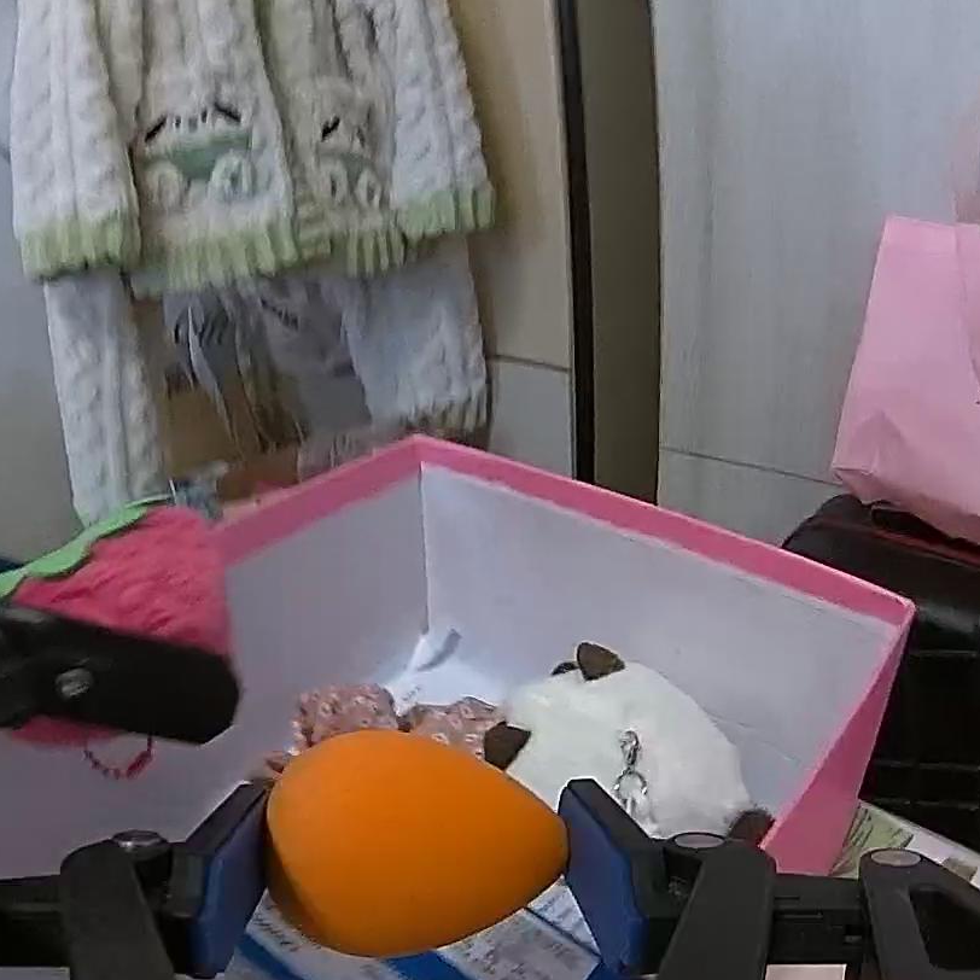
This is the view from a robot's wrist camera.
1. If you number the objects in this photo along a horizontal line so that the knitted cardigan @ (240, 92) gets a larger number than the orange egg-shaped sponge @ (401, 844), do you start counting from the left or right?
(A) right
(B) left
(A)
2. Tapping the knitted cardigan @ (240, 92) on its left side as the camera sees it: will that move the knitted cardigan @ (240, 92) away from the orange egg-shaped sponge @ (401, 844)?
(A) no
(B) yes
(A)
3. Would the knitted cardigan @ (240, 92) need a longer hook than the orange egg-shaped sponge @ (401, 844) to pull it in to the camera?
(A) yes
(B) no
(A)
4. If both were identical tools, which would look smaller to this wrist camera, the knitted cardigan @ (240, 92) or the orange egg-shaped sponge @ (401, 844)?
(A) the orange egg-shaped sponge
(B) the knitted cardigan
(B)
